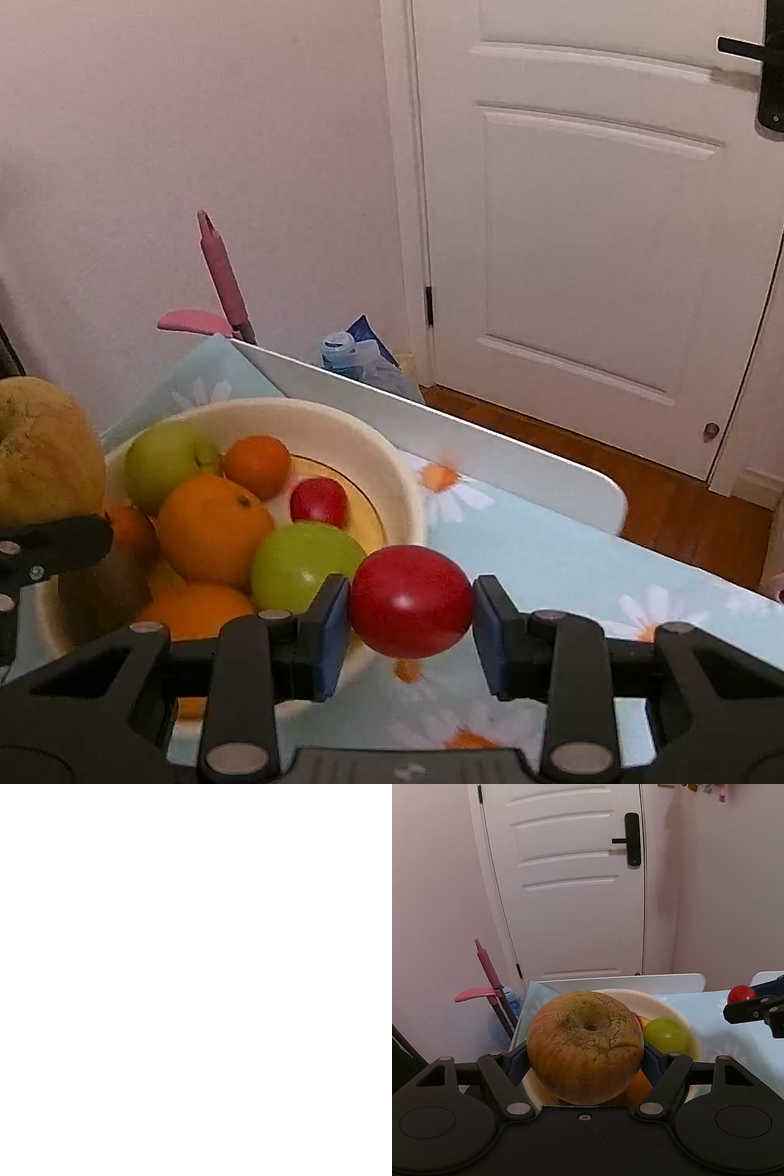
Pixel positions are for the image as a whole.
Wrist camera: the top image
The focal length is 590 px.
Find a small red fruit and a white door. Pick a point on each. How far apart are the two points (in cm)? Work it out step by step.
Small red fruit: pixel (317, 500), depth ~ 28.3 cm
White door: pixel (596, 201), depth ~ 100.8 cm
Gap in the image plane ~ 63.8 cm
Depth gap = 100.8 - 28.3 = 72.5 cm
Straight-line distance = sqrt(gap in the image plane**2 + depth gap**2) = sqrt(63.8**2 + 72.5**2) = 96.6 cm
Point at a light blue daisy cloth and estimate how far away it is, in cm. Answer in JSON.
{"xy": [752, 619], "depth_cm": 24.1}
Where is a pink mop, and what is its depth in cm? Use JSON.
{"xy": [221, 282], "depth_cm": 50.3}
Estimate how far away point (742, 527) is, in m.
1.168
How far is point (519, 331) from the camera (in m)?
1.320
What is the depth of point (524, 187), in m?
1.075
